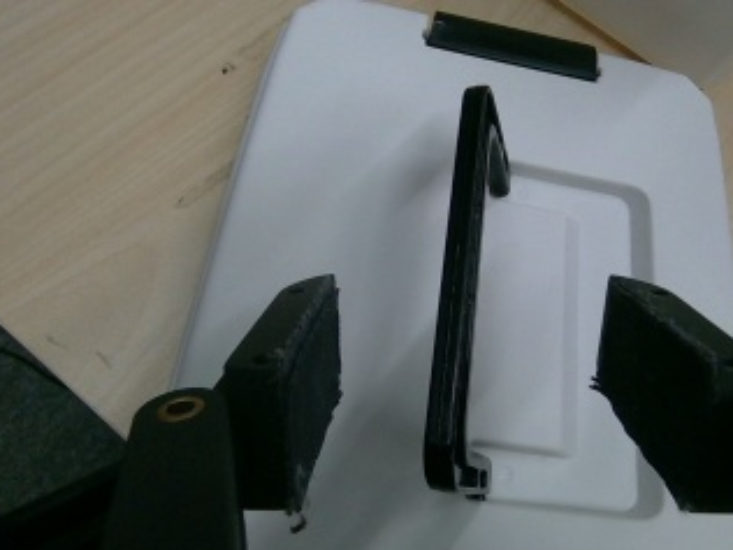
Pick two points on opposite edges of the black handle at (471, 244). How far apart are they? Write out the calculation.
True span: about 10.2 cm
Opposite edges: (454, 491), (482, 86)
Apparent span = sqrt((482 - 454)^2 + (491 - 86)^2) = 406 px
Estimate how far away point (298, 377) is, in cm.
7.7
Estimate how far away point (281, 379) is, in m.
0.072
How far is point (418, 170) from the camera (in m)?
0.176
